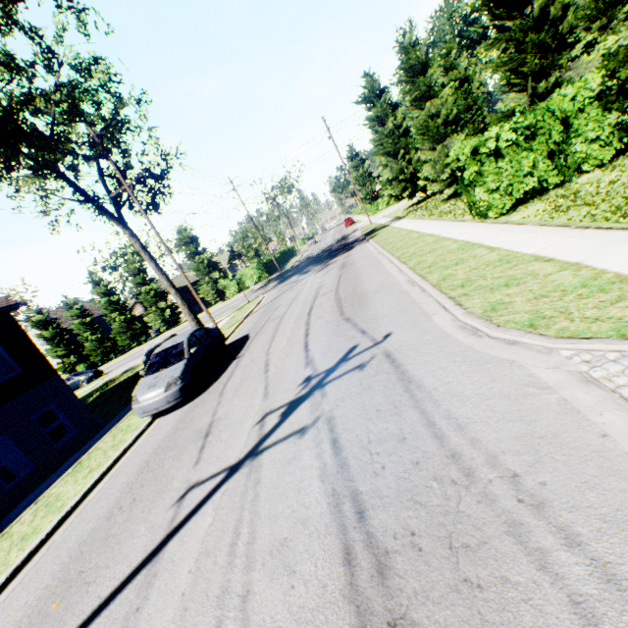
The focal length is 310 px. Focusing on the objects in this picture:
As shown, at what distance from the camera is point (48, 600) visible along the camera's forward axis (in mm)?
4426

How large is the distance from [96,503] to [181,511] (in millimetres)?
3102

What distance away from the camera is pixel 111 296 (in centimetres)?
4234

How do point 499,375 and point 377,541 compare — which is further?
point 499,375

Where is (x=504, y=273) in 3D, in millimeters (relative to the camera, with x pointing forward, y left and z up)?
(6457, -3925, 837)

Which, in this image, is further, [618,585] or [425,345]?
[425,345]

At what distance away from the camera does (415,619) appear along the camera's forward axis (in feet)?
7.28

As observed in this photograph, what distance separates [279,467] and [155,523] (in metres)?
2.18

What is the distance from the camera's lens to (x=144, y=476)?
646 centimetres

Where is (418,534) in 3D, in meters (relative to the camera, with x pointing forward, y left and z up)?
(2.73, -0.91, -1.92)

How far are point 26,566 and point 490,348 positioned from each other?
28.6ft

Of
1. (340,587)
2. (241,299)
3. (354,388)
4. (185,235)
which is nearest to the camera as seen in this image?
(340,587)

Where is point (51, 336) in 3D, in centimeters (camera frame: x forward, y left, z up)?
(4416, 3691, -310)

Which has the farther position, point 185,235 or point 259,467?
point 185,235

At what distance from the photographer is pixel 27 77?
52.1ft

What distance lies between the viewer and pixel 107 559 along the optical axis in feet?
15.0

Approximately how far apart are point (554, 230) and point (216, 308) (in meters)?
33.9

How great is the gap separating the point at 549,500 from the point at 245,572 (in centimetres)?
292

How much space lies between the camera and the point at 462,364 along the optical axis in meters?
4.57

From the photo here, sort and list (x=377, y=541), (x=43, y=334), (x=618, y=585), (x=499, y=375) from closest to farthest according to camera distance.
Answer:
(x=618, y=585), (x=377, y=541), (x=499, y=375), (x=43, y=334)

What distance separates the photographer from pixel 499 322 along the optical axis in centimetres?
492

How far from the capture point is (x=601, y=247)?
18.0ft

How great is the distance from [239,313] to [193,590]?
19041 millimetres
